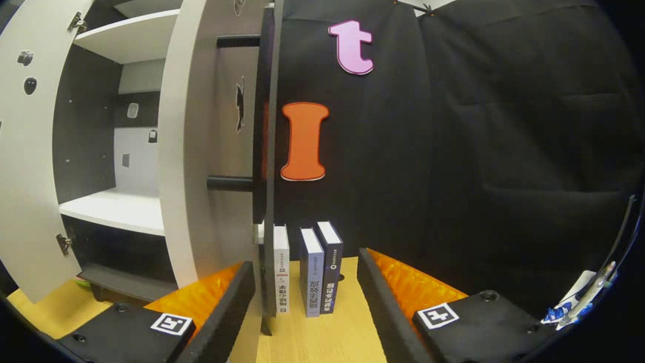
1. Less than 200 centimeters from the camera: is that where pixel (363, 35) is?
yes
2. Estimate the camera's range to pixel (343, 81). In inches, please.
31.7
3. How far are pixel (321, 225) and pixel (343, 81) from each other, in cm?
58.5
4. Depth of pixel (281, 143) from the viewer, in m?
0.798
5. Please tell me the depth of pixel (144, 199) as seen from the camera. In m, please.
0.474
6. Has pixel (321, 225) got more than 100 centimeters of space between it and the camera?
no
